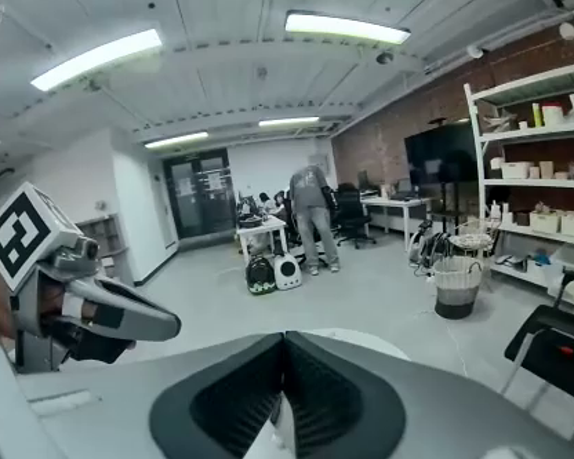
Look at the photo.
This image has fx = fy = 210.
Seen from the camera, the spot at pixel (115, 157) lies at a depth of 2.62 m.
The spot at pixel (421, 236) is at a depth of 2.19 m.
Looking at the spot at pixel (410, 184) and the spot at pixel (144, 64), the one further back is the spot at pixel (410, 184).
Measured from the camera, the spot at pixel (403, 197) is 2.74 m away.
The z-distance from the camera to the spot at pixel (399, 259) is 2.45 m.
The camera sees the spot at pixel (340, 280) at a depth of 2.22 m.
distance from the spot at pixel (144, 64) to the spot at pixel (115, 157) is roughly 1.73 m
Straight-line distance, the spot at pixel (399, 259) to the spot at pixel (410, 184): 1.05 m.
